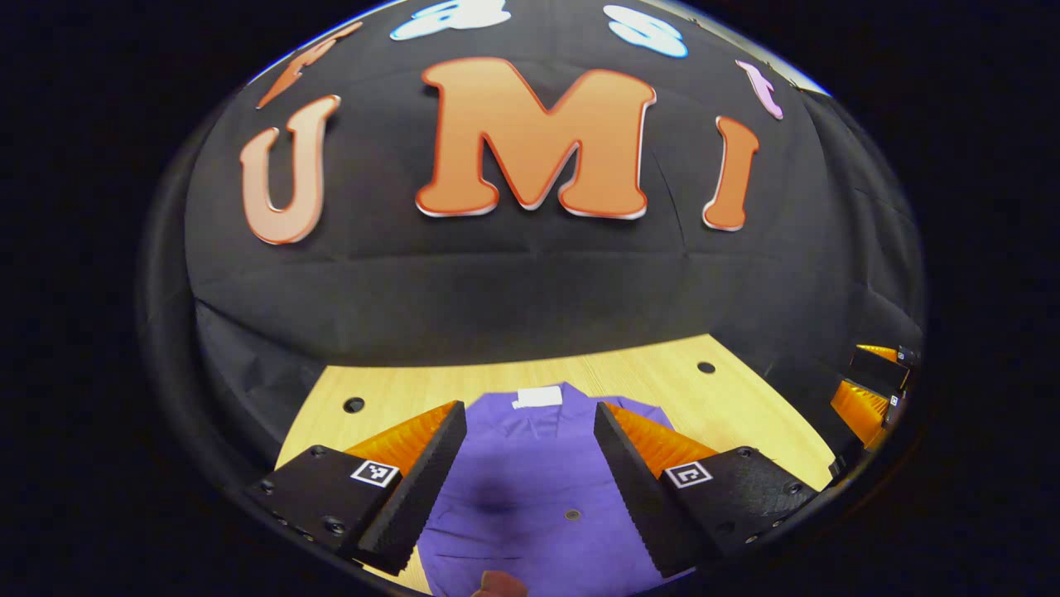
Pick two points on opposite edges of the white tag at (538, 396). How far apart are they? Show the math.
Real span ≈ 9.4 cm
Edges: (518, 398), (562, 394)
Span in the image = sqrt((562 - 518)^2 + (398 - 394)^2) = 44 px
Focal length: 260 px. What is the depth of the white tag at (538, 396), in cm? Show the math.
Depth = focal length * real span / span in the image = 260 * 9.4 / 44 = 55.5 cm
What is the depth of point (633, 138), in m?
0.326
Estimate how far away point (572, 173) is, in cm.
36.2
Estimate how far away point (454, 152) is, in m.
0.320
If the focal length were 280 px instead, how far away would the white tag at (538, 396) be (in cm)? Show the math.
Depth = focal length * real span / span in the image = 280 * 9.4 / 44 = 59.8 cm
